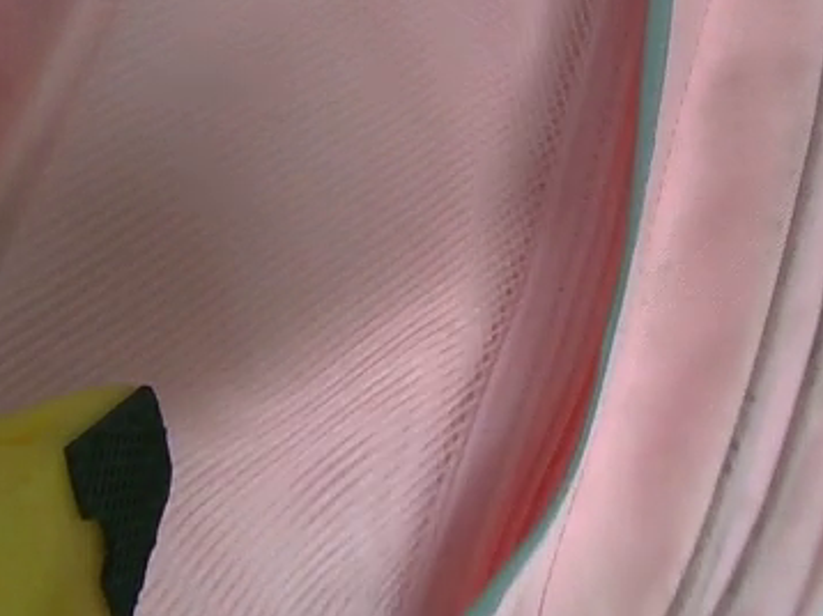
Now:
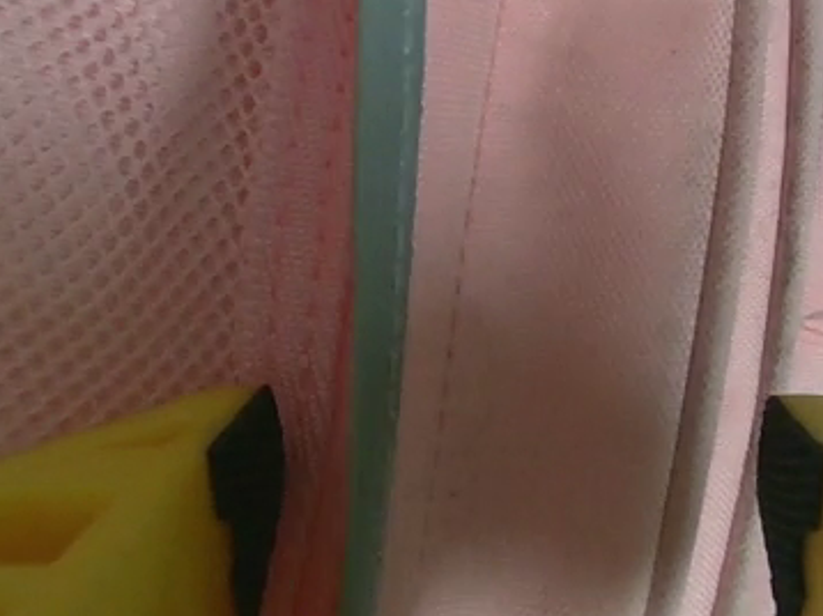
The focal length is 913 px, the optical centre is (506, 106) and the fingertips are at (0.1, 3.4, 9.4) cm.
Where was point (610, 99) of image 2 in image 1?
[746, 103]
